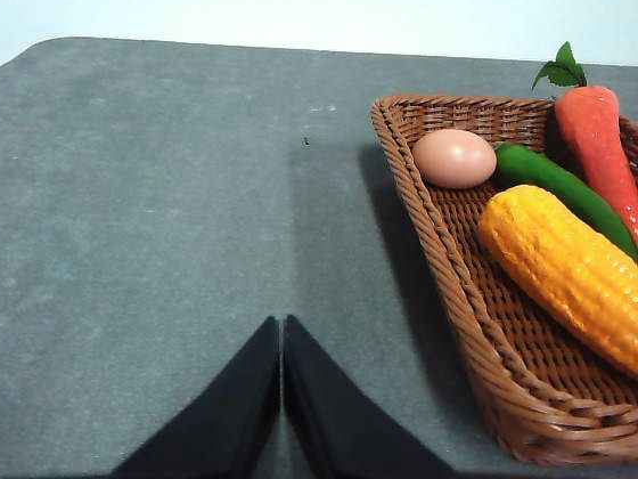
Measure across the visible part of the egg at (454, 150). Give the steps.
Physical size ≈ 4.4 cm
Edge pixels: (454, 129), (454, 188)
Apparent size = 188 - 129 = 59 px
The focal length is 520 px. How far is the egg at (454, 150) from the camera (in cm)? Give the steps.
Distance from the camera = focal length * physical size / apparent size = 520 * 4.4 / 59 = 38.8 cm
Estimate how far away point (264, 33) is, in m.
0.707
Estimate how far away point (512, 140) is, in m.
0.424
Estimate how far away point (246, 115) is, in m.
0.523
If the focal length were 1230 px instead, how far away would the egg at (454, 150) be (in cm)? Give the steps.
Distance from the camera = focal length * physical size / apparent size = 1230 * 4.4 / 59 = 91.7 cm
